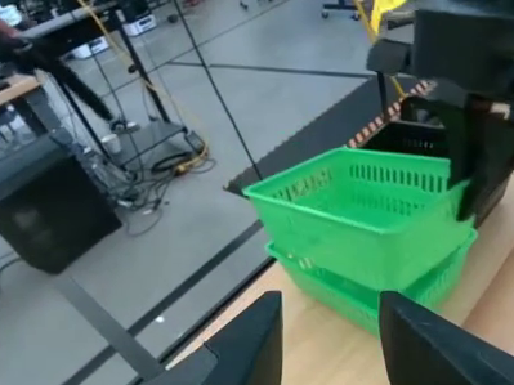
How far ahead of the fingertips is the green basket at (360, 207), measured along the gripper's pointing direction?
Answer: 30.1cm
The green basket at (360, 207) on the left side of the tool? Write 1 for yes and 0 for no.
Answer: 0
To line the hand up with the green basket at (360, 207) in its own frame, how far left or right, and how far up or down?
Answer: right by 5.0cm, down by 6.0cm
